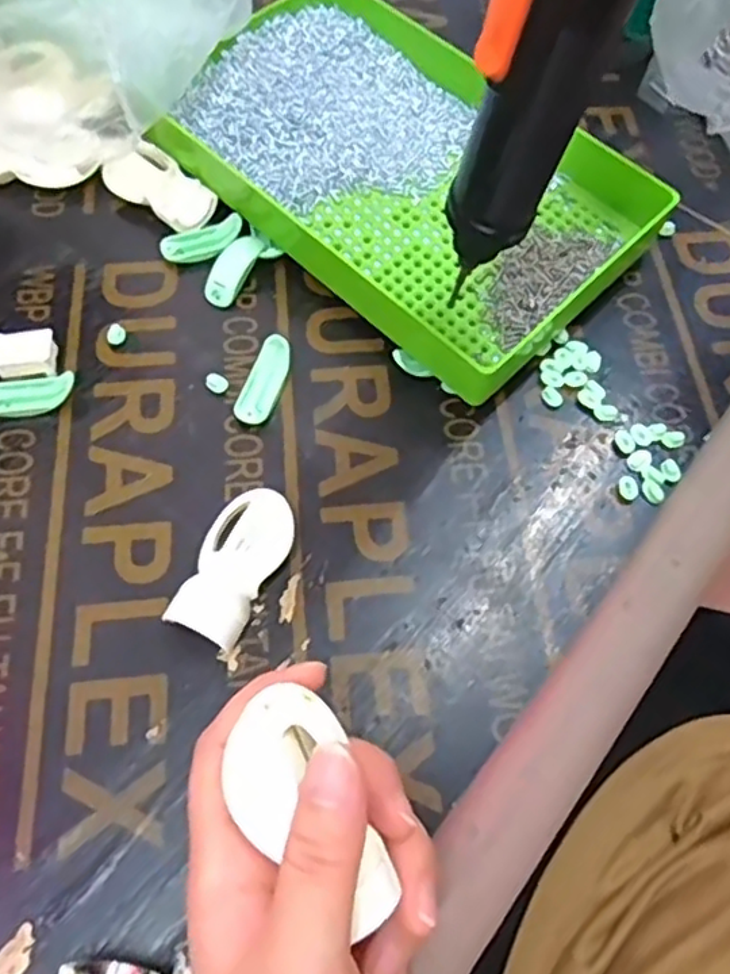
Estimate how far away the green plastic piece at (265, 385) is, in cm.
34.9
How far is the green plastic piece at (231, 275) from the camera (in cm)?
38.1
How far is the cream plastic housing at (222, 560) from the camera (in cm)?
31.1
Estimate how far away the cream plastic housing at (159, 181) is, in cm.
40.6
